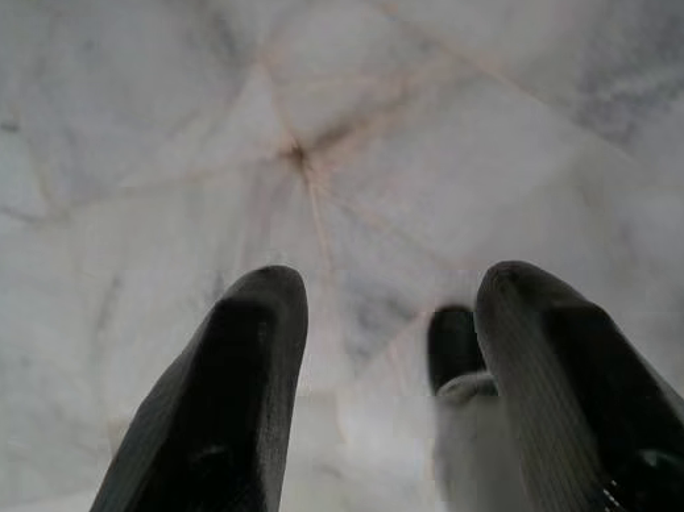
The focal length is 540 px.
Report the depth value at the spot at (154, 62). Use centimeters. Somewhere near 81.2 centimeters.
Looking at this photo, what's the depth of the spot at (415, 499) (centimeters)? Roughly 67.9 centimeters.
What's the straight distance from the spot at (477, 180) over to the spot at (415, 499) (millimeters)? 413 millimeters
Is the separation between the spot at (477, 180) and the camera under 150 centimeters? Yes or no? Yes.
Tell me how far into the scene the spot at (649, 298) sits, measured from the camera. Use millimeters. I'd say 621 millimeters.
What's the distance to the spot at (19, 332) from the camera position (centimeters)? Around 84.1 centimeters.
